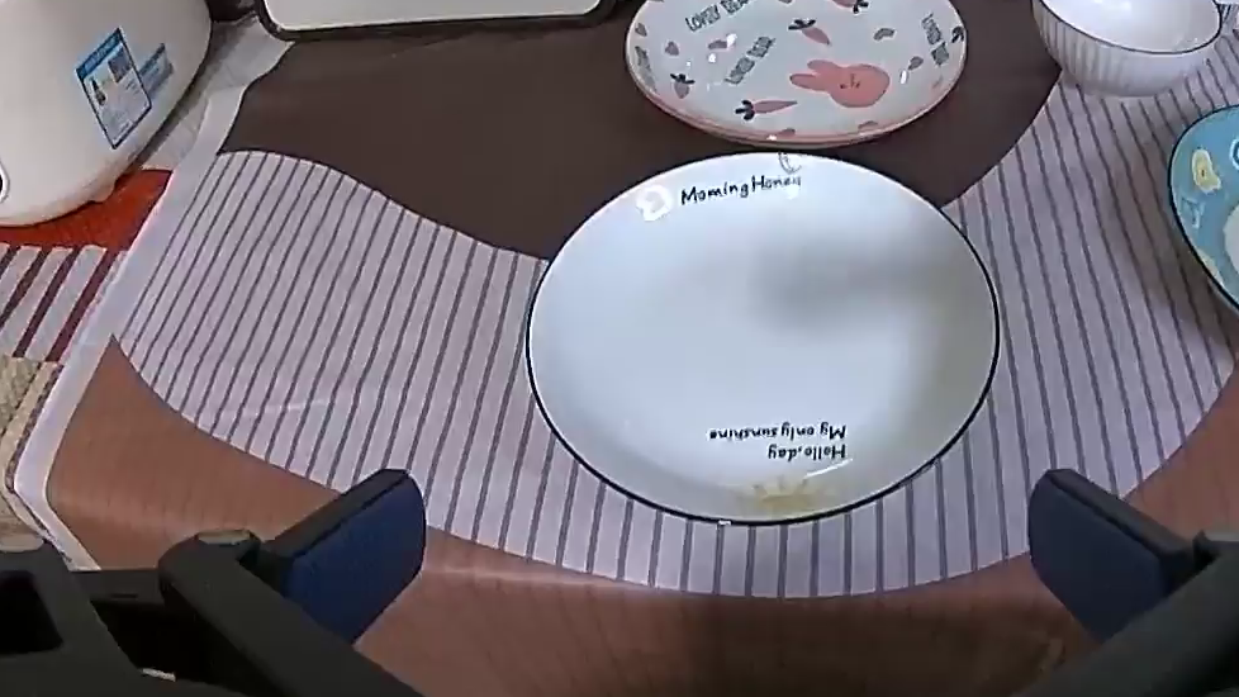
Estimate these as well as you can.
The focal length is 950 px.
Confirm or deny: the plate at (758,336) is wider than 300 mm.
no
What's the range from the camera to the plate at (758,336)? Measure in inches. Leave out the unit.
17.9
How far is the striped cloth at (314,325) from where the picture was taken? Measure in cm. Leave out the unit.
48.2
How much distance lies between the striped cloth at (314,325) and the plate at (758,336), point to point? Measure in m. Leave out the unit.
0.239
